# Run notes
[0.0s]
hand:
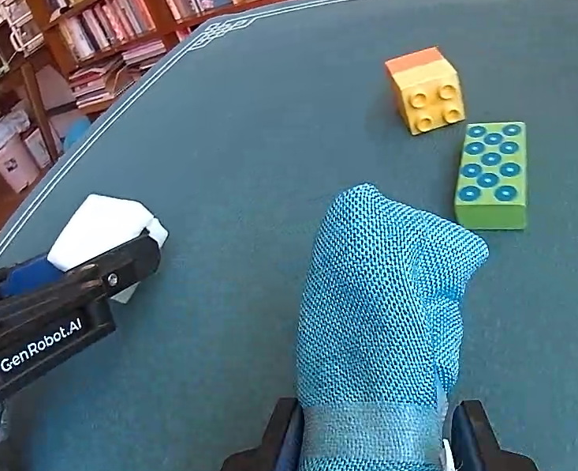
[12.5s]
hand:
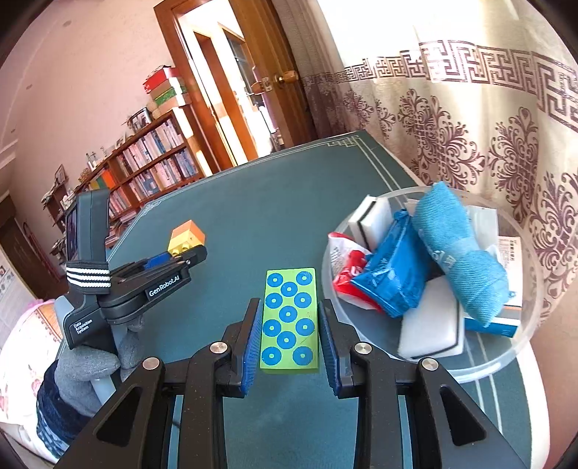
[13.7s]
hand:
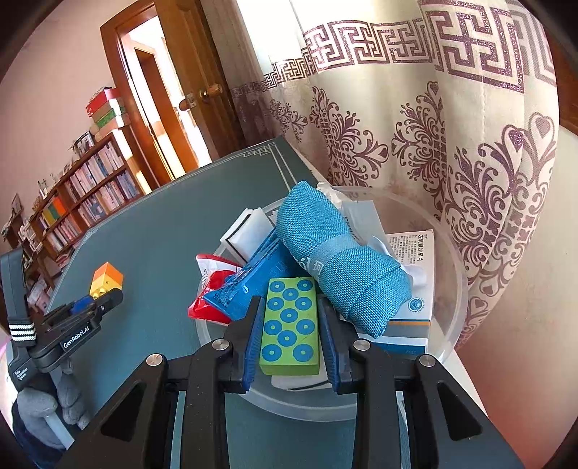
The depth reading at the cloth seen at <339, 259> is 4.4 inches.
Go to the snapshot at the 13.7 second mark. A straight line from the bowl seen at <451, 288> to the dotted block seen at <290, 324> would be 4.6 inches long.
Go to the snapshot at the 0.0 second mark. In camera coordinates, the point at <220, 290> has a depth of 9.1 inches.
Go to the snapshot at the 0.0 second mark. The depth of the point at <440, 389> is 4.0 inches.
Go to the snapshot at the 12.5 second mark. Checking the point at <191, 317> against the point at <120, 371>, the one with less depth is the point at <120, 371>.
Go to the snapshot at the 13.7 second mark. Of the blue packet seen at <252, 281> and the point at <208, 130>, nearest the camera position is the blue packet seen at <252, 281>.
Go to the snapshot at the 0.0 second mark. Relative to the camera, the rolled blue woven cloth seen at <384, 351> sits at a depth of 4.1 inches.
